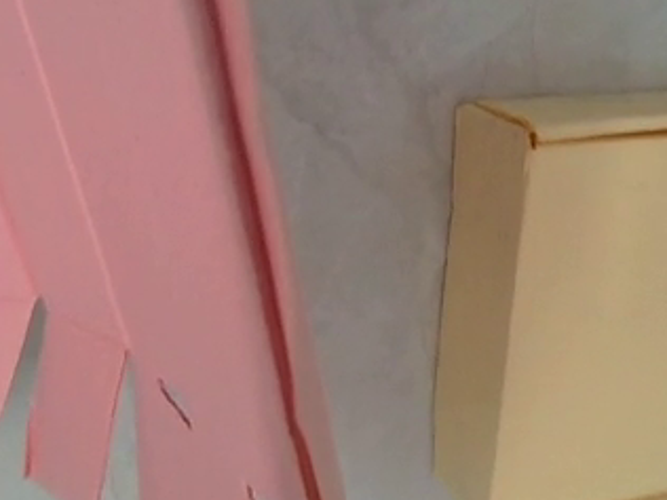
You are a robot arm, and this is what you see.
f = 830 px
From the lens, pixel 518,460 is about 10.9 inches away.
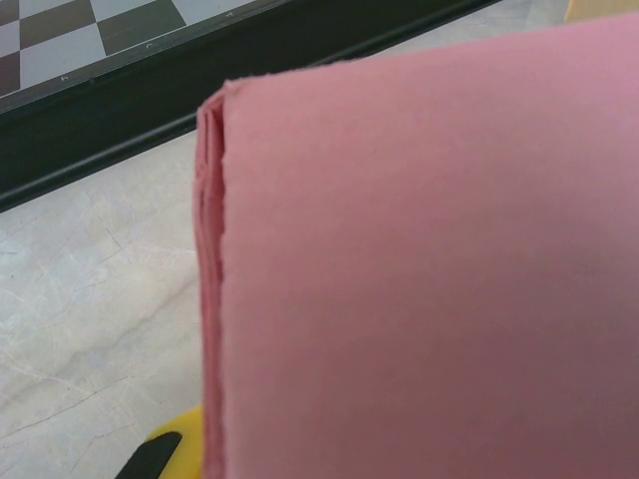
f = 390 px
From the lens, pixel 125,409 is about 5.0 inches away.
